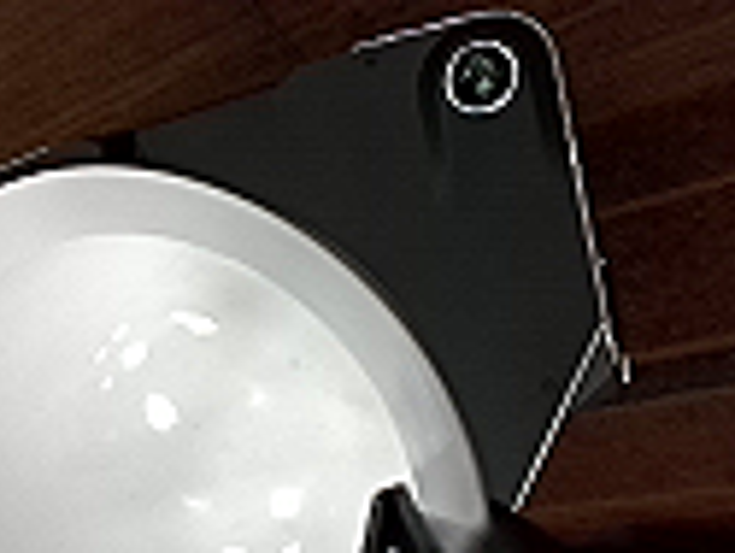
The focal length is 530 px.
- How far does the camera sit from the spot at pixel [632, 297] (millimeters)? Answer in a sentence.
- From where the picture was taken, the spot at pixel [632, 297] is about 629 mm away.
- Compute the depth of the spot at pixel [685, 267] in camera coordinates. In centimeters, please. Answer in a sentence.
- From where the picture was taken, the spot at pixel [685, 267] is about 60.9 cm away.
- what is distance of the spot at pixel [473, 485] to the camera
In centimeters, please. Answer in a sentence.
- The spot at pixel [473, 485] appears at a camera distance of 13.2 cm.
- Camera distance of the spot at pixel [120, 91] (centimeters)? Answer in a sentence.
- The camera is separated from the spot at pixel [120, 91] by 72.8 cm.
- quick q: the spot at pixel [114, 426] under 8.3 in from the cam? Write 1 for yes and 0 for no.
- 1
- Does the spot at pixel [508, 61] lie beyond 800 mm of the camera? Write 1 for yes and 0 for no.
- 0
